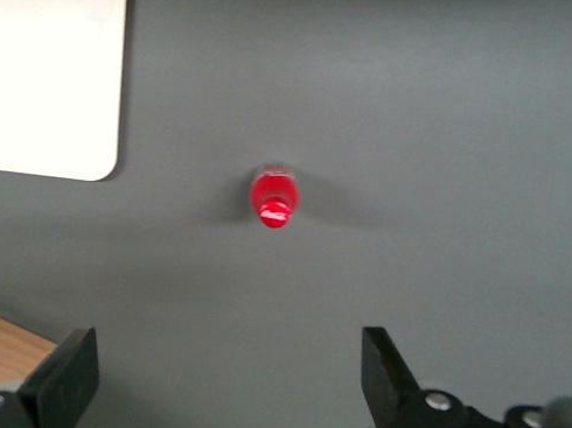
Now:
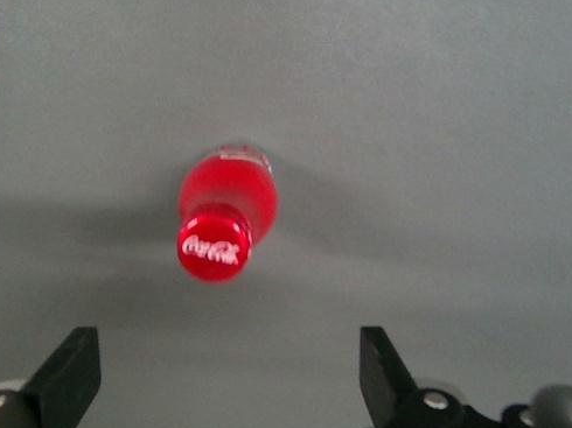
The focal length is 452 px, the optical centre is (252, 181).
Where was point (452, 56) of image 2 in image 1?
[396, 108]
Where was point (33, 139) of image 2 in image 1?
[156, 166]
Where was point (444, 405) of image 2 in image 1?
on the gripper
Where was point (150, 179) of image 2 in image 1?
[223, 186]
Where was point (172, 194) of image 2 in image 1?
[236, 195]
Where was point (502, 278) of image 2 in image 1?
[434, 237]
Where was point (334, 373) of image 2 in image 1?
[336, 298]
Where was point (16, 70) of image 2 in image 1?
[146, 128]
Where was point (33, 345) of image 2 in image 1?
[157, 287]
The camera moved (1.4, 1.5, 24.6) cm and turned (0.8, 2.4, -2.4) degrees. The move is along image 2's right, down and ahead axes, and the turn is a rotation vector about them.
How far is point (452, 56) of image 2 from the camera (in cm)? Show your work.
Same point in image 1: (396, 108)
Lens distortion: small
With the camera's turn undone = (396, 108) rotated by (-0.8, -2.4, 2.4) degrees = (378, 121)
Shift in x = 378 - 452 = -74 px
Pixels from centre = 378 - 252 = 126 px
Depth = (focal length * move right - pixels from centre * move ahead) / shift = (452 * 1.4 - 126 * 24.6) / (-74) = (632.8 - 3099.6) / (-74) = -2466.8 / (-74) = 33.3 cm
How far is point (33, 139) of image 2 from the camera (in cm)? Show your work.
Same point in image 1: (156, 166)
Lens distortion: small
With the camera's turn undone = (156, 166) rotated by (-0.8, -2.4, 2.4) degrees = (137, 168)
Shift in x = 137 - 33 = 104 px
Pixels from centre = 137 - 252 = -115 px
Depth = (focal length * move right - pixels from centre * move ahead) / shift = (452 * 1.4 - (-115) * 24.6) / 104 = (632.8 - (-2829)) / 104 = 3461.8 / 104 = 33.3 cm
